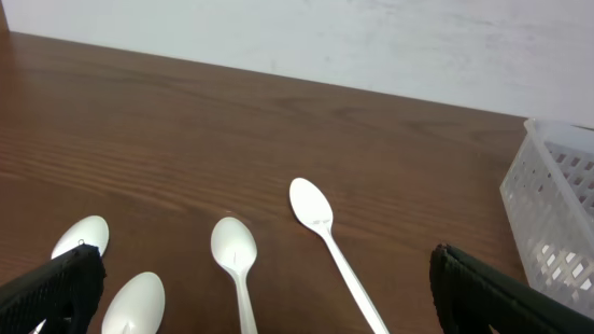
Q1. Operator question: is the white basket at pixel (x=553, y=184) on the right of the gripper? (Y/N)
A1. Y

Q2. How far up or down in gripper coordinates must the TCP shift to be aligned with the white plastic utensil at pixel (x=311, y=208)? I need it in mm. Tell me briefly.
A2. Move the gripper 131 millimetres down.

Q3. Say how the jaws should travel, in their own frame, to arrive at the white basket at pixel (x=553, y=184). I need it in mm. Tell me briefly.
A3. It's 243 millimetres right, 87 millimetres down and 173 millimetres forward.

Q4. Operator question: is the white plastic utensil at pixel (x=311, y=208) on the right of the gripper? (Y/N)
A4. Y

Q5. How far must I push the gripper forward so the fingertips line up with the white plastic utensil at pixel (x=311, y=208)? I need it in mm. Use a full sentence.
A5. Counting only the direction the gripper points, the white plastic utensil at pixel (x=311, y=208) is ahead of the jaw tips by 199 millimetres.

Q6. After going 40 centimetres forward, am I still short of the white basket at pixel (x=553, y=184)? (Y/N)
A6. N

